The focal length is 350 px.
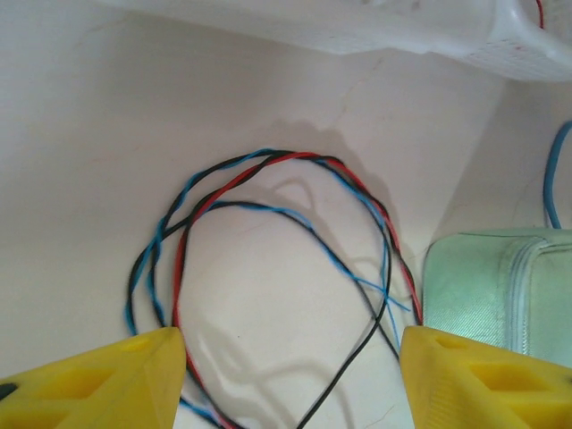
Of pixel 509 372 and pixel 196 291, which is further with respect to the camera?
pixel 196 291

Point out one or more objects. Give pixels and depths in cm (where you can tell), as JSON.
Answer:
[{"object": "cables", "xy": [296, 157]}, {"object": "white tabletop", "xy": [107, 134], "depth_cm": 20.4}, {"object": "pale green zipped pouch", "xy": [500, 286], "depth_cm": 27.1}]

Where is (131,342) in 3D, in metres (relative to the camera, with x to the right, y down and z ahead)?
(-0.037, 0.031, 0.083)

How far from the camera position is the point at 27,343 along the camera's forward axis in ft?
0.60

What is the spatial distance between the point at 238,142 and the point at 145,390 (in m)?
0.19

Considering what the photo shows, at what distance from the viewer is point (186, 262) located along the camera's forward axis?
226 millimetres

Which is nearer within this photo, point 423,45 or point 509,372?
point 509,372

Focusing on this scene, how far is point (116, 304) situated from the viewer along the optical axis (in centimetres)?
20.6

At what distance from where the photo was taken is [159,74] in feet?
0.72

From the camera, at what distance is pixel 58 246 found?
0.629 feet

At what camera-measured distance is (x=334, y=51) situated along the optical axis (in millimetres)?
282

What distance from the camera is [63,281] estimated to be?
0.632ft

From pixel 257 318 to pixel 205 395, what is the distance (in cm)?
5.9

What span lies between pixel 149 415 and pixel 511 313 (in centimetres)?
27.6

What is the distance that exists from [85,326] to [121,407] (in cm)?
16.2

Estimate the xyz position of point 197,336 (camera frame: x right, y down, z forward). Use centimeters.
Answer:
(-5.9, 8.0, 22.9)

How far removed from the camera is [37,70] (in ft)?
0.62

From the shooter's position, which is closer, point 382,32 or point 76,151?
point 382,32
